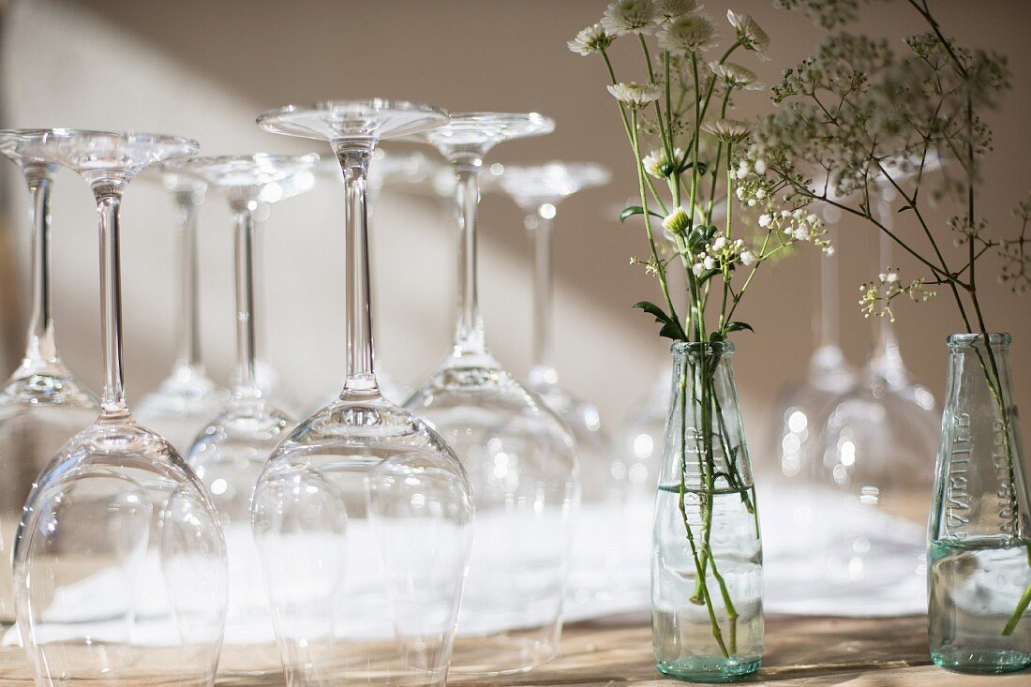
<question>What's the distance to the clear glass goblet @ <502, 451> from the camera position? (in inches)</question>
<answer>29.2 inches</answer>
<question>From the camera, how far is the clear glass bottle vase @ <704, 527>? (in inches)</question>
<answer>27.1 inches</answer>
<question>Tell me whether pixel <239, 475> is closer to the camera than pixel <897, 82>.</question>
<answer>nope</answer>
